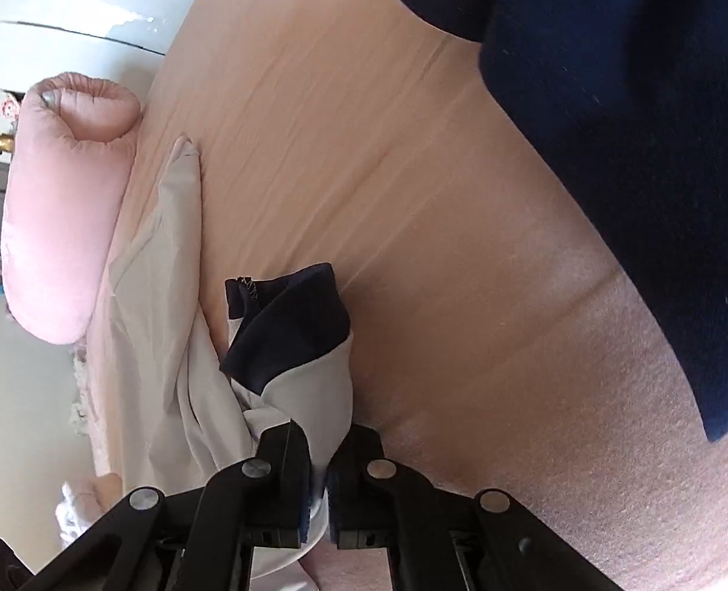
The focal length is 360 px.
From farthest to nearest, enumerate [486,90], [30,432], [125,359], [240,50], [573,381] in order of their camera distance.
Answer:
[30,432] > [125,359] > [240,50] > [486,90] > [573,381]

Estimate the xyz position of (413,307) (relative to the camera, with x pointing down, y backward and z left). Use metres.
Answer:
(0.003, -0.105, -0.014)

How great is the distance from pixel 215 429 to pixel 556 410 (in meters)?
0.149

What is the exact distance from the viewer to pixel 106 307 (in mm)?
744

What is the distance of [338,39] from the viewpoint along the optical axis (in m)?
0.162

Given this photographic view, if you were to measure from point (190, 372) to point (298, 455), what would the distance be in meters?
0.132

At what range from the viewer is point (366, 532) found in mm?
66

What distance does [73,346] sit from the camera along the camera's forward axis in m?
1.944

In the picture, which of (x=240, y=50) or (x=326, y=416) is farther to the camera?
(x=240, y=50)

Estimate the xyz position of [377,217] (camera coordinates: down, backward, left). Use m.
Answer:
(-0.027, -0.122, -0.005)

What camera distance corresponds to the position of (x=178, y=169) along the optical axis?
28.7 cm

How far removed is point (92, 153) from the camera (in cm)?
66.2

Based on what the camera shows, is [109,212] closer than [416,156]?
No

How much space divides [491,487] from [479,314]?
0.044 meters

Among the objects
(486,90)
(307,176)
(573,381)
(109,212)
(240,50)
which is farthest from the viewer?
(109,212)

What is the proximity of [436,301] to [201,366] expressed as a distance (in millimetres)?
145

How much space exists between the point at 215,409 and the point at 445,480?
0.122 metres

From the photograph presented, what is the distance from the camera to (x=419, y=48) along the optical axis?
11.8 centimetres

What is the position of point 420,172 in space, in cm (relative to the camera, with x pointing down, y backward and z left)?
(-3.9, -11.1, -1.8)

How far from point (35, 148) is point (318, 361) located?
0.993m

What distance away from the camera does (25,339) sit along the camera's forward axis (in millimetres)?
1813

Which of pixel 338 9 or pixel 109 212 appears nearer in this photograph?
pixel 338 9

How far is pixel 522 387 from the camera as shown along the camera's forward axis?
78 mm
